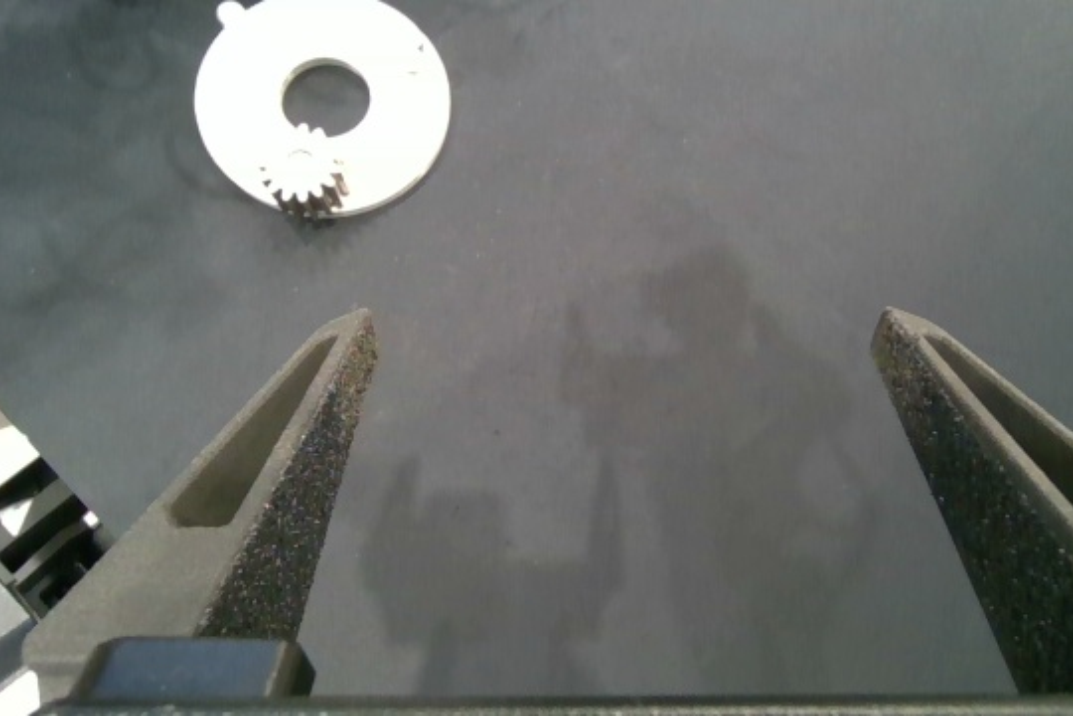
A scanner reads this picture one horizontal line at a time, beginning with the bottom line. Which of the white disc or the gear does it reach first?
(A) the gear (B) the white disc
A
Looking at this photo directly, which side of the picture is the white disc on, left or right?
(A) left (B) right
A
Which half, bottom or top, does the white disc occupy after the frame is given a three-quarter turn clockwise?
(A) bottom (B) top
A
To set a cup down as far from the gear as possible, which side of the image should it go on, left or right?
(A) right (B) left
A
